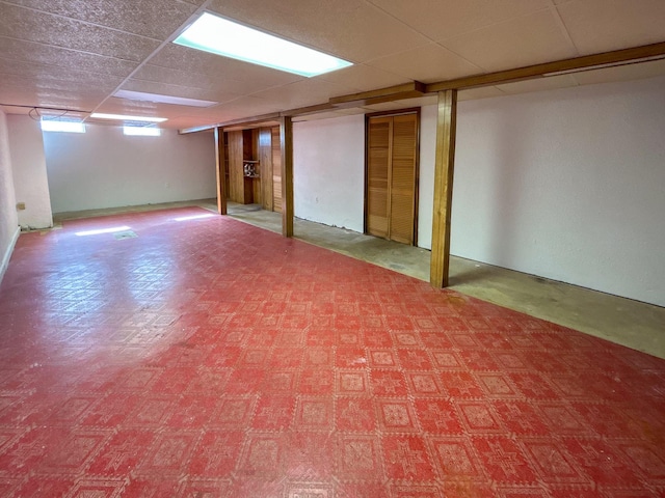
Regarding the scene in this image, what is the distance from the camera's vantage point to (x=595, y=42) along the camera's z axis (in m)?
2.52

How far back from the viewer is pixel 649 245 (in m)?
3.67

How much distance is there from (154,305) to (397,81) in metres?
3.51

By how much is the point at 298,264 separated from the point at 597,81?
4.06 meters

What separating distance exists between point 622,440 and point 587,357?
914 millimetres

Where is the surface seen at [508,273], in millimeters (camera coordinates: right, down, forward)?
(2317, 321, 4703)

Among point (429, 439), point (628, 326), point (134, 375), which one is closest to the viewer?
point (429, 439)

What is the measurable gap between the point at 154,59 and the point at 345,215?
481cm

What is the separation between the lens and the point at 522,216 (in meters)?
4.64

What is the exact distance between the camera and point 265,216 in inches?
354

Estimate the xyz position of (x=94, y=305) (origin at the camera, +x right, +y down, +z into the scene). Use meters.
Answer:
(-2.47, 0.59, 3.71)

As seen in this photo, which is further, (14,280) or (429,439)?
(14,280)

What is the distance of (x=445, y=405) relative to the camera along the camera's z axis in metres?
2.22

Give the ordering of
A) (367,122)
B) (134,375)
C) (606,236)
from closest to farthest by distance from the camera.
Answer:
1. (134,375)
2. (606,236)
3. (367,122)

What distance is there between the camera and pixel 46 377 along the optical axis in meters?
2.49

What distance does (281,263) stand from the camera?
5.20m

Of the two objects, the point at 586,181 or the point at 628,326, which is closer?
the point at 628,326

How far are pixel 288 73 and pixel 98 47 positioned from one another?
1.56m

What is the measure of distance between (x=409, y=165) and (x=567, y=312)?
3.31 metres

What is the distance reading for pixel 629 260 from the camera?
12.5 ft

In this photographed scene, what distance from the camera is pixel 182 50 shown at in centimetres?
276

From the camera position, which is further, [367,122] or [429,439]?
[367,122]

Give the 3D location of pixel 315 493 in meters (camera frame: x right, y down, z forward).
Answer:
(-0.08, 1.12, 1.63)
